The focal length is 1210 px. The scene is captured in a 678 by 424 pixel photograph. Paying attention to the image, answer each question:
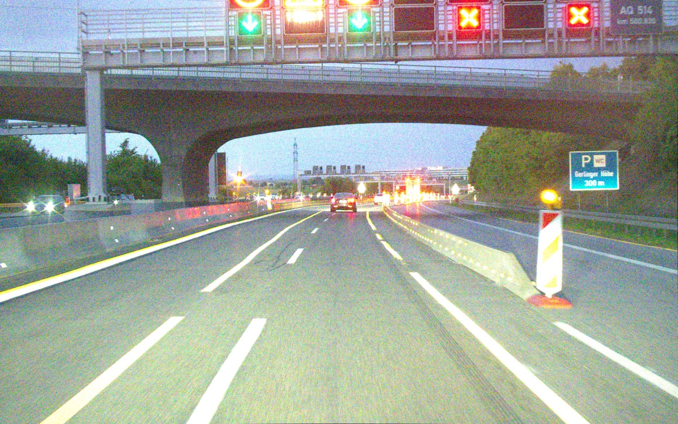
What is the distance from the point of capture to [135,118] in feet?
215

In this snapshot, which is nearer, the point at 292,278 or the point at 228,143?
the point at 292,278

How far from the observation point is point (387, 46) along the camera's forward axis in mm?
39947

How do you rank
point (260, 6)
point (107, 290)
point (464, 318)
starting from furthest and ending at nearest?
1. point (260, 6)
2. point (107, 290)
3. point (464, 318)

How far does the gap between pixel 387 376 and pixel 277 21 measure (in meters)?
30.9

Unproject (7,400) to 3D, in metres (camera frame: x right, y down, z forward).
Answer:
(-2.43, 1.42, 8.96)

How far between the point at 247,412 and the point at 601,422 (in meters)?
2.43

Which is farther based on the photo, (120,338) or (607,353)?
(120,338)

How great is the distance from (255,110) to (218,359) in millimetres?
57992

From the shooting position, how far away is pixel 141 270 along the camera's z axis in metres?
23.4

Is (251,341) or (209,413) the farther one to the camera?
(251,341)

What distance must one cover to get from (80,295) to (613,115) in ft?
216

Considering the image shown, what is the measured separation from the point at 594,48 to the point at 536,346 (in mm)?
29374

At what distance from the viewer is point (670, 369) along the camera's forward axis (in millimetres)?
10679

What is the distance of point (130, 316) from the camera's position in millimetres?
14894

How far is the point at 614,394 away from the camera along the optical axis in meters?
9.39

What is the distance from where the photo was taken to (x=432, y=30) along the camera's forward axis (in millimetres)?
39777

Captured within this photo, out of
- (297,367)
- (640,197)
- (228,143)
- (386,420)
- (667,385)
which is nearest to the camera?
(386,420)

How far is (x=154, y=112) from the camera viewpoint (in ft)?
216

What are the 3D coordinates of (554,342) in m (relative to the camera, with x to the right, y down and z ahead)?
(2.24, 1.38, 12.48)

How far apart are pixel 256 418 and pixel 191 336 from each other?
461 centimetres

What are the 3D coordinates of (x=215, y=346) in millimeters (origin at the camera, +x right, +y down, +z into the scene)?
(-1212, 1378, 12150)

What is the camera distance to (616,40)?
39791mm
